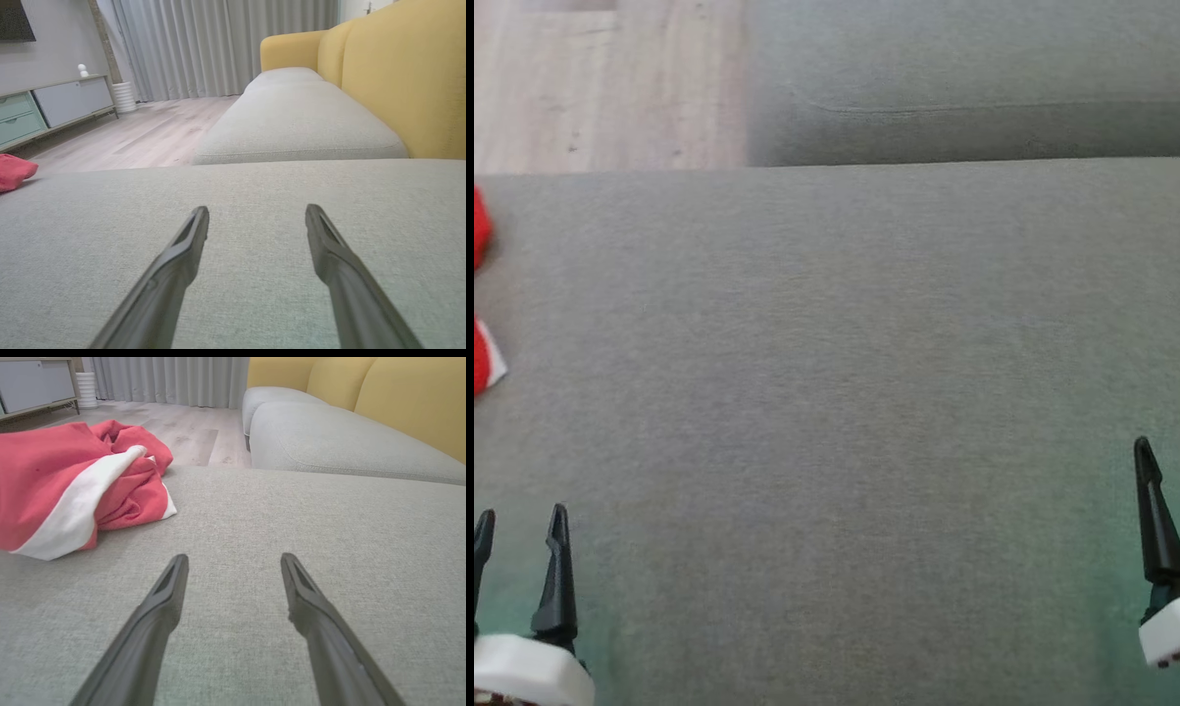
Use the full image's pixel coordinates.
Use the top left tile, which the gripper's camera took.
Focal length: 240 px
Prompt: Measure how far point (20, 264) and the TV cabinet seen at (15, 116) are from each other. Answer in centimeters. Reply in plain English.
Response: Roughly 227.3 centimeters.

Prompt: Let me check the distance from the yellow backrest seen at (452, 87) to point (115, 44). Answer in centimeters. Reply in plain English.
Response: About 408.2 centimeters, straight-line.

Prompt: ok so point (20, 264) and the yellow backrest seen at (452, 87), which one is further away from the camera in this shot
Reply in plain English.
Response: The farther one is the yellow backrest seen at (452, 87).

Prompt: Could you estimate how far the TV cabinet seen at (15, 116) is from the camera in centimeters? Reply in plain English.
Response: Maybe 194.0 centimeters.

